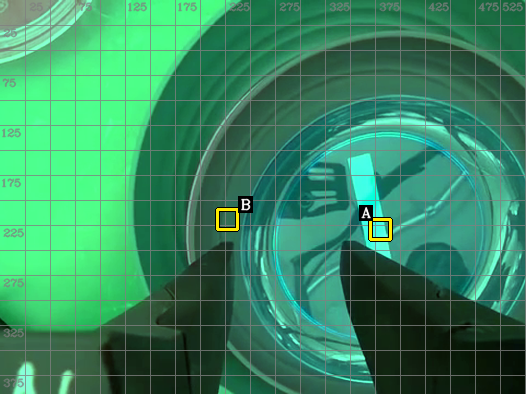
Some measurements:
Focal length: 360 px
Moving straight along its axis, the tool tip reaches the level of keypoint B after 6.4 cm.
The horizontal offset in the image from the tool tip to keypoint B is 2.3 cm left.
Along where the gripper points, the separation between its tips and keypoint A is 7.0 cm.
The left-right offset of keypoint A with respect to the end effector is 5.5 cm right.
